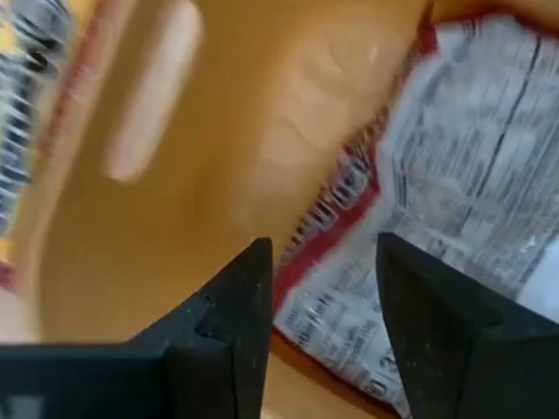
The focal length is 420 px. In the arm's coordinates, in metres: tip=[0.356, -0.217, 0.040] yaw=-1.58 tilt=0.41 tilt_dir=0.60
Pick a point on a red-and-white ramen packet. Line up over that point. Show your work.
Red-and-white ramen packet: at (484, 179)
Spot straight below the gripper: (335, 241)
Gap right in the image: about 0.049 m
Gap up in the image: about 0.021 m
Image right, in the arm's axes = (cos(yaw), sin(yaw)) = (cos(-1.58), sin(-1.58)) = (-0.009, -1.000)
Image up, in the arm's axes = (-sin(yaw), cos(yaw)) = (1.000, -0.009)
Move = gap right * image right + gap up * image up = 0.049 * (-0.009, -1.000) + 0.021 * (1.000, -0.009) = (0.021, -0.049) m
New position = tip + move = (0.356, -0.217) + (0.021, -0.049) = (0.377, -0.266) m
Distance to move = sqrt(0.021^2 + (-0.049)^2) = 0.053 m
Lined up to begin with (within 0.02 m)? 0.053 >= 0.02, so no
